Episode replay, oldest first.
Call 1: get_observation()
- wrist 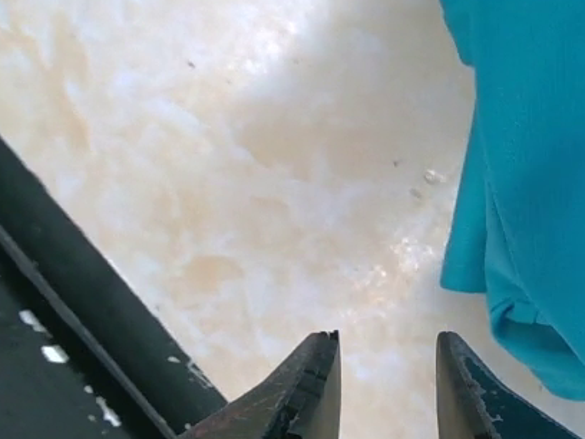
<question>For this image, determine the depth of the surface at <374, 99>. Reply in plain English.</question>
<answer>Depth: 206 mm.</answer>
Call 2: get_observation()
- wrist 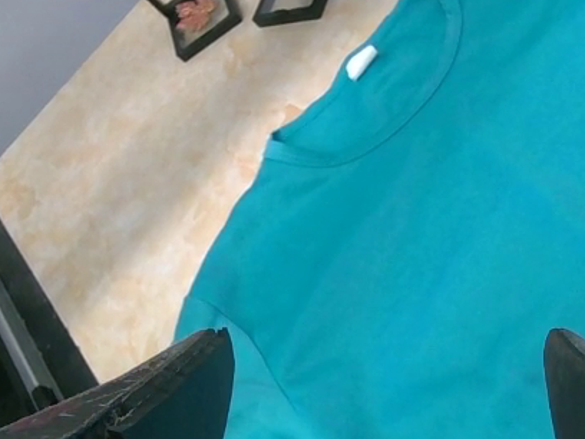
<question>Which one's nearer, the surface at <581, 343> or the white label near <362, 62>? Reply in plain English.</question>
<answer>The surface at <581, 343> is the nearer one.</answer>
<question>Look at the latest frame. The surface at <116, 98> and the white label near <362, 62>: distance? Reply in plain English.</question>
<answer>That's roughly 289 mm.</answer>
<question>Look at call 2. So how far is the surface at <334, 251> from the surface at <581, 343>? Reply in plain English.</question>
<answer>approx 285 mm</answer>
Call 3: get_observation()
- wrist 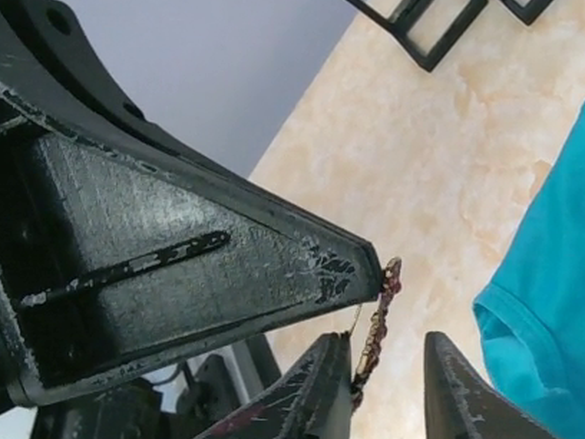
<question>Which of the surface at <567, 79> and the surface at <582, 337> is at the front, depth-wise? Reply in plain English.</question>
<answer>Pretty sure it's the surface at <582, 337>.</answer>
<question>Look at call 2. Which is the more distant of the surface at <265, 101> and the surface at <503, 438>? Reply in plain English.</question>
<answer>The more distant is the surface at <265, 101>.</answer>
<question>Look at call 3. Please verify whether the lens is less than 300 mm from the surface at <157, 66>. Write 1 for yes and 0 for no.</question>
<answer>0</answer>
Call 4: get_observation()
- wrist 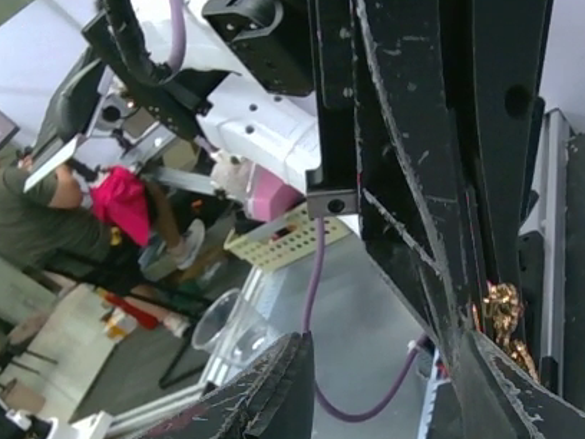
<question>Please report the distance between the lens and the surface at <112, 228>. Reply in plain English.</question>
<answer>Estimated at 2972 mm.</answer>
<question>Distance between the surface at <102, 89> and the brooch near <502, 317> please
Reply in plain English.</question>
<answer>Just about 663 mm.</answer>
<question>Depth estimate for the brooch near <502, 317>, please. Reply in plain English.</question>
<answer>I'd say 143 mm.</answer>
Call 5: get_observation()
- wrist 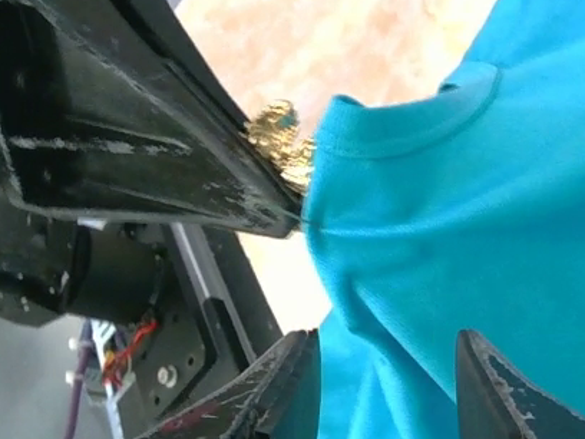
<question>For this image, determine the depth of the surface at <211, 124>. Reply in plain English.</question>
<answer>About 179 mm from the camera.</answer>
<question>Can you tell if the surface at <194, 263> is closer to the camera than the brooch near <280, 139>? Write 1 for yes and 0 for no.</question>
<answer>0</answer>
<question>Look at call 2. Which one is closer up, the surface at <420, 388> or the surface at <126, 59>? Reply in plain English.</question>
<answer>The surface at <420, 388> is closest.</answer>
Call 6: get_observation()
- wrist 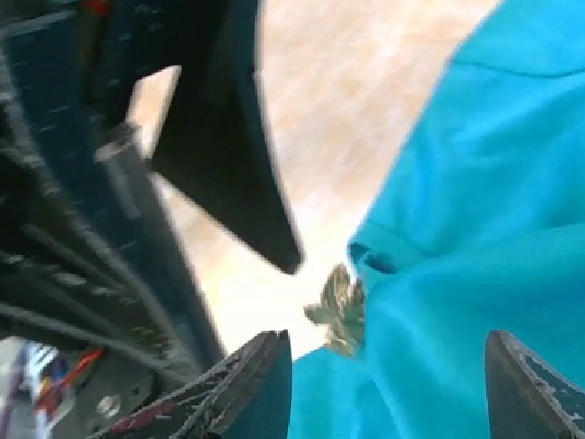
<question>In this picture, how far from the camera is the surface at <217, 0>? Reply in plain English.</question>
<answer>Estimated at 219 mm.</answer>
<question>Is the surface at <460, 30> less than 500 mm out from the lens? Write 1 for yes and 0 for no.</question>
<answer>1</answer>
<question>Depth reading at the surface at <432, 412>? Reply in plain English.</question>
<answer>The surface at <432, 412> sits about 231 mm away.</answer>
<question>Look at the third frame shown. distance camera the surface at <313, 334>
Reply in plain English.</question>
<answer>482 mm.</answer>
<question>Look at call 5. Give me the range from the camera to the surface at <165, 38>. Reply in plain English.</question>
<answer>183 mm.</answer>
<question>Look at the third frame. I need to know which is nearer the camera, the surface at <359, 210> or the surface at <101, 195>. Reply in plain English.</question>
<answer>The surface at <101, 195>, it seems.</answer>
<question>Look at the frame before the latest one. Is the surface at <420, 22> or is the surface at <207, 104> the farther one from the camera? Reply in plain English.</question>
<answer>My answer is the surface at <420, 22>.</answer>
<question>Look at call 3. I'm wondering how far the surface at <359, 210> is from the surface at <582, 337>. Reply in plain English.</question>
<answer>Roughly 240 mm.</answer>
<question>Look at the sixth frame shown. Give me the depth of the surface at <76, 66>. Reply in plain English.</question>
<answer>166 mm or so.</answer>
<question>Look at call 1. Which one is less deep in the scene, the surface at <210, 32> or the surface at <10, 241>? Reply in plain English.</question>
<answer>The surface at <210, 32> is in front.</answer>
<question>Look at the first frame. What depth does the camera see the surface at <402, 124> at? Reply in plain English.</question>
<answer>Roughly 203 mm from the viewpoint.</answer>
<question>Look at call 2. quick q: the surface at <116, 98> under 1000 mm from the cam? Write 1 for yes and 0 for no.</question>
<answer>1</answer>
